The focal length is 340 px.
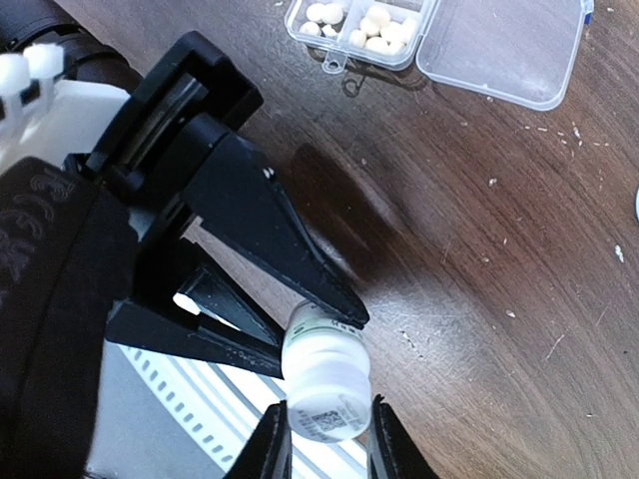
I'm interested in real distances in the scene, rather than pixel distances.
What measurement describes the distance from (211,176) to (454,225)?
0.113 m

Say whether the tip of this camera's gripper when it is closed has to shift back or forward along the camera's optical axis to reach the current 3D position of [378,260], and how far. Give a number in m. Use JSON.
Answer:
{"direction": "forward", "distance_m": 0.072}

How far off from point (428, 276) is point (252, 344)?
9.1 centimetres

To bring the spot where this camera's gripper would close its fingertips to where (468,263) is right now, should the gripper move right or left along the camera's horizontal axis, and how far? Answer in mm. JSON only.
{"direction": "right", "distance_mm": 66}

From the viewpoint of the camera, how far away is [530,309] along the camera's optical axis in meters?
0.141

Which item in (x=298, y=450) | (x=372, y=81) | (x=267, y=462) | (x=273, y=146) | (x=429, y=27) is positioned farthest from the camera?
(x=298, y=450)

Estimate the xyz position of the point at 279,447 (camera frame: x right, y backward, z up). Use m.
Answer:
(-0.011, -0.071, -0.051)

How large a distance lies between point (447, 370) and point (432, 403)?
0.023 metres

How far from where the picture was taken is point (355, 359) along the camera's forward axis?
9.7cm

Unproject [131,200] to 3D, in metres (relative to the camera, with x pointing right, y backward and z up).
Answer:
(-0.049, -0.077, 0.010)

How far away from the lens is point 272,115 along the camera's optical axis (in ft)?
0.564

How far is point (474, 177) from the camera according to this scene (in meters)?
0.143

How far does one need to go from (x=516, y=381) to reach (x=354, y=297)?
0.111 metres

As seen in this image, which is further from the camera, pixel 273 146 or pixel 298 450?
pixel 298 450

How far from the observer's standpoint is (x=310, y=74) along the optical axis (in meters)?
0.162

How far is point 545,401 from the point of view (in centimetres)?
14.2

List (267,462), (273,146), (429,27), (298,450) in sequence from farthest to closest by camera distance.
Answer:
(298,450)
(273,146)
(429,27)
(267,462)

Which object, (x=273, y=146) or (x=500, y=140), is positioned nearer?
(x=500, y=140)

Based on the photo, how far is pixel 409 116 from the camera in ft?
0.488

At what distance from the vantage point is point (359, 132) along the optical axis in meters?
0.158

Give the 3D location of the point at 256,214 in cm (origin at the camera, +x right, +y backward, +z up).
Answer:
(-1.7, -8.6, 0.6)

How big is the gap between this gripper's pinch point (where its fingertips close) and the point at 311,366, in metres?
0.018

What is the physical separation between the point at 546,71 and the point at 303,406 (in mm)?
170

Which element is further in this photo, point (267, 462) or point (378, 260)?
point (378, 260)

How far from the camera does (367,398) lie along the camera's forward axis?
8.5cm

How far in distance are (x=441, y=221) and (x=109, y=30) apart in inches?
11.77

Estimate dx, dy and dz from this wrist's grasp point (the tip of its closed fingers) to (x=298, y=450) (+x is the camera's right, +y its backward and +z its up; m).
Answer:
(-0.019, -0.108, -0.091)
